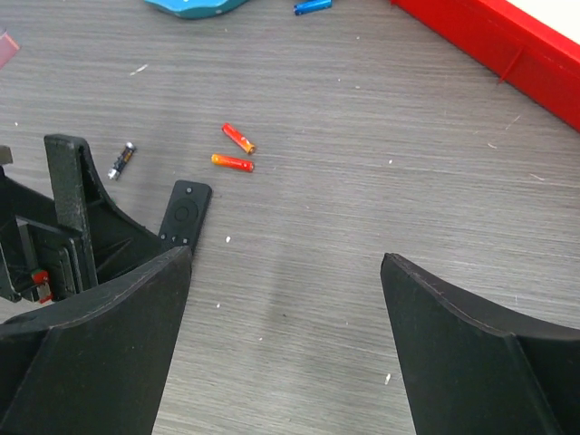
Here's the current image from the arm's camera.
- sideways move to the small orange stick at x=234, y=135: 6 cm left.
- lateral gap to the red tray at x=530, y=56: 21 cm right.
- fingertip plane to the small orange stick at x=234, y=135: 21 cm.
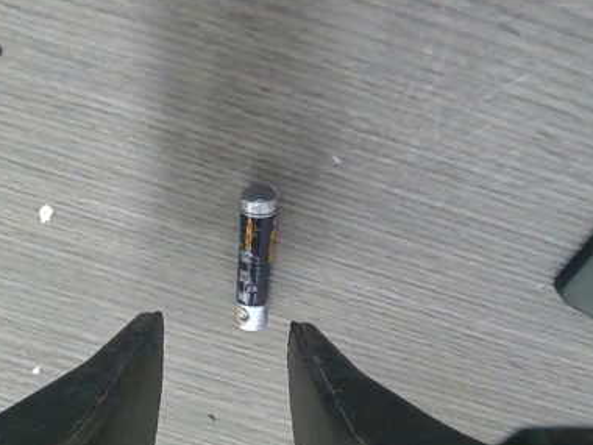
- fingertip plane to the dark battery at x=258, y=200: 3 cm.
